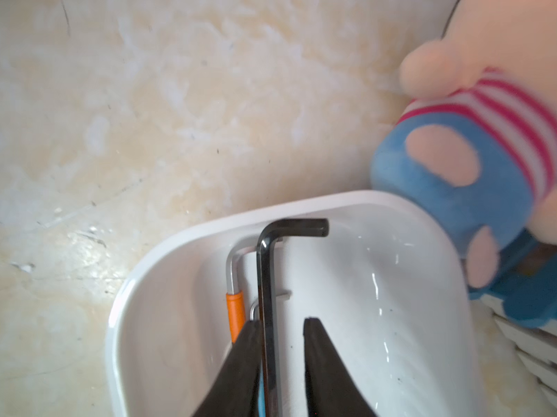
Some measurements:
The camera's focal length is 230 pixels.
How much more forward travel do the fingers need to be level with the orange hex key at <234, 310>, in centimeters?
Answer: 4.4cm
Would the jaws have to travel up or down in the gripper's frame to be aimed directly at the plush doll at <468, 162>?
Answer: up
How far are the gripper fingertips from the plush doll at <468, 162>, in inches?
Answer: 4.2in
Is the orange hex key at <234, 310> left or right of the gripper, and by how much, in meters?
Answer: left: 0.032m
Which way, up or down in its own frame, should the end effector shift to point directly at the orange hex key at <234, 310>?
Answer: down
